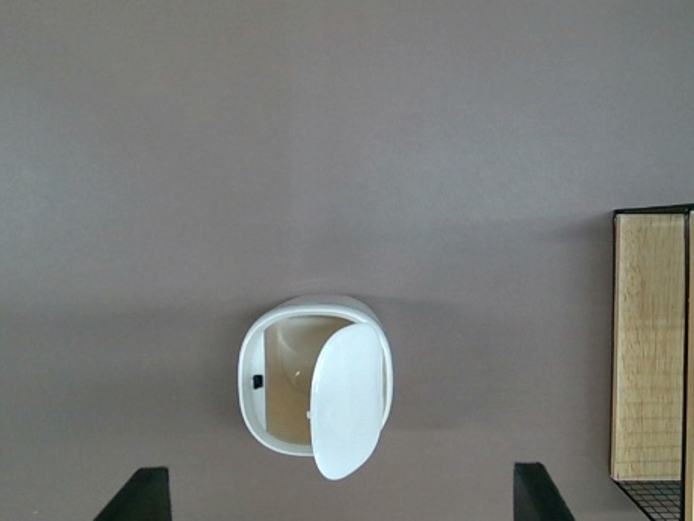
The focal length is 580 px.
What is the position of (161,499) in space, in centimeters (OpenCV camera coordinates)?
(-4.3, 5.6, 13.8)

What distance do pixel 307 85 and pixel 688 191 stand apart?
42.7 centimetres

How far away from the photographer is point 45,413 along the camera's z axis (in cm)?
65.5

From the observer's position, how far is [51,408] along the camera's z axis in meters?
0.65

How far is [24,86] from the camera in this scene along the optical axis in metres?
0.64

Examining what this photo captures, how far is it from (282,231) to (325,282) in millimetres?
72

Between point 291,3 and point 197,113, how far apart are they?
15.3 cm

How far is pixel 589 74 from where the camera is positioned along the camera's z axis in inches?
23.72

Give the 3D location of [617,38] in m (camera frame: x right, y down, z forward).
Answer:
(0.289, -0.238, 0.599)

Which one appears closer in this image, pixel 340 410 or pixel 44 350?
pixel 340 410

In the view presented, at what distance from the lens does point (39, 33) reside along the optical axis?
2.076 feet

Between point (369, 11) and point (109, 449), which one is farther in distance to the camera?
point (109, 449)

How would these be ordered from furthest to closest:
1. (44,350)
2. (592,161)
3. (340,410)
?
(44,350) → (592,161) → (340,410)

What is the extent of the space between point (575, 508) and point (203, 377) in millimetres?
437

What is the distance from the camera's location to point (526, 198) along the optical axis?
2.014ft

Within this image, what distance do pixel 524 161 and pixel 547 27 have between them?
14.4 centimetres

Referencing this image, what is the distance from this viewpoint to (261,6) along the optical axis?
61.8cm

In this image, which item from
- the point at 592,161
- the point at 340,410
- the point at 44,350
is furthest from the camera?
the point at 44,350

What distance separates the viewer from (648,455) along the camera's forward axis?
1.969 ft

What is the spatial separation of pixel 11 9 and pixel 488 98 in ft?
1.69

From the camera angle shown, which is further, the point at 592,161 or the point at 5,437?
the point at 5,437

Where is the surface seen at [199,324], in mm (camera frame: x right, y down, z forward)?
(-159, 69, 641)

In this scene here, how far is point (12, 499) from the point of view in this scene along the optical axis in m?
0.66
